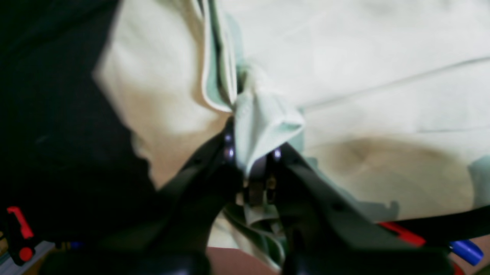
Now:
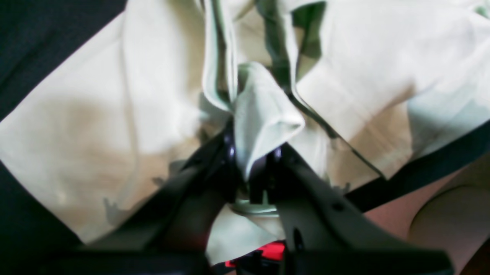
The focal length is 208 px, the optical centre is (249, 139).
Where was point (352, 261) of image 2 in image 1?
on the gripper
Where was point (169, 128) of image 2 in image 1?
[387, 33]
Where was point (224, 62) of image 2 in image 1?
moved
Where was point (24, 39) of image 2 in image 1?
out of view
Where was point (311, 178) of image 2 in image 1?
on the gripper
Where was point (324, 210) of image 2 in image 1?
on the gripper
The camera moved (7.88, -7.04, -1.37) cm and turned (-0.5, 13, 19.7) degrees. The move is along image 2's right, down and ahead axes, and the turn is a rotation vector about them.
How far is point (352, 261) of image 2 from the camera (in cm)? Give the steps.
Same point in image 1: it moves with the camera, so can't triangulate
Depth ≈ 3.9 cm
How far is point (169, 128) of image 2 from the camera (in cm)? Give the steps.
Same point in image 1: (387, 33)
Lens distortion: small
Without the rotation = (387, 33) rotated by (0.5, -13, -19.7) degrees = (290, 11)
Shift in x = 290 - 169 = 121 px
Pixels from centre = 290 - 249 = 41 px
Depth = (focal length · move right - pixels from centre · move ahead) / shift = (208 · 7.88 - 41 · (-1.37)) / 121 = (1639.04 - (-56.17)) / 121 = 1695.21 / 121 = 14.0 cm
